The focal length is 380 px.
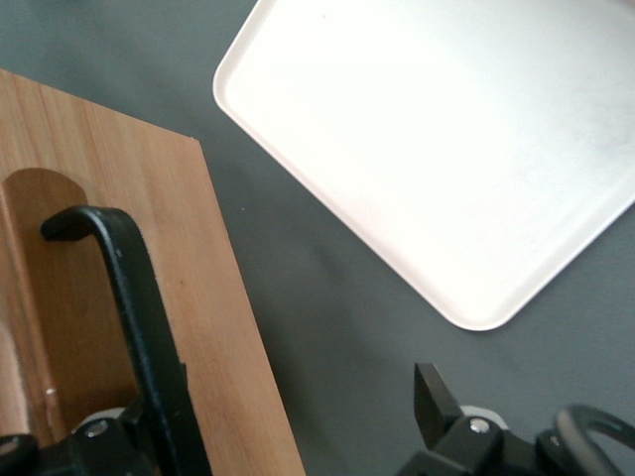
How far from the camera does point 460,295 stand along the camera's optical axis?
330mm

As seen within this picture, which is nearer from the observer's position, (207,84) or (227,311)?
(227,311)

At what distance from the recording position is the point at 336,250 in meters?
0.378

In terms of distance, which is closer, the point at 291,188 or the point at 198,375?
the point at 198,375

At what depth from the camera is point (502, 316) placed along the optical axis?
1.038 ft

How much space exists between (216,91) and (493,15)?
11.12 inches

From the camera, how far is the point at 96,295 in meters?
0.152

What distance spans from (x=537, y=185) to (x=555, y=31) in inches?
4.78

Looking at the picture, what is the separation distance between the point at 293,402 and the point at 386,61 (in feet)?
1.153

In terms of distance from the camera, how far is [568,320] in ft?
0.983

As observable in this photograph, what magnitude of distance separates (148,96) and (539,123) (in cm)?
43.3

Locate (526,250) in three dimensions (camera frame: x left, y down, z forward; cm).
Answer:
(-16.6, 1.0, 30.9)

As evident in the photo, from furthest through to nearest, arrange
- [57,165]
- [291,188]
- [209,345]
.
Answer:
[291,188] → [209,345] → [57,165]

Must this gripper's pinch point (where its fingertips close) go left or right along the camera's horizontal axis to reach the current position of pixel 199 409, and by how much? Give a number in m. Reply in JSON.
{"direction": "left", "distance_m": 0.049}

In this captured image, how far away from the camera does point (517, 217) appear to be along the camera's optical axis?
1.020 ft

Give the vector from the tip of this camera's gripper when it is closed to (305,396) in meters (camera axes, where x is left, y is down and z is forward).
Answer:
(0.008, 0.111, 0.241)

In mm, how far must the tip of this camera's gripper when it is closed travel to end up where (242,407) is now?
74

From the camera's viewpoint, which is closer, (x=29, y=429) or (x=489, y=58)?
(x=29, y=429)

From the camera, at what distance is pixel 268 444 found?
21.0cm

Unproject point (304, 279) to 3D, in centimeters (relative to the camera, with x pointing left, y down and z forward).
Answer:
(1.8, 4.2, 39.3)

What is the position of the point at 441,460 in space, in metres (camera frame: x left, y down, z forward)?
(-0.024, 0.045, 0.077)

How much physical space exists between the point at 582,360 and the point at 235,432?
0.880 feet

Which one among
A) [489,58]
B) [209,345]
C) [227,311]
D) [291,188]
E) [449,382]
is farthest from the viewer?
[291,188]

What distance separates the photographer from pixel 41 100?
0.188 m

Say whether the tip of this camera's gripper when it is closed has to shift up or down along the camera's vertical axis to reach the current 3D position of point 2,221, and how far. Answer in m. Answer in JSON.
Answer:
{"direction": "up", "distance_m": 0.059}

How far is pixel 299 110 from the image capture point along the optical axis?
1.273 feet

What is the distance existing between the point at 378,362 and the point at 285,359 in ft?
0.334
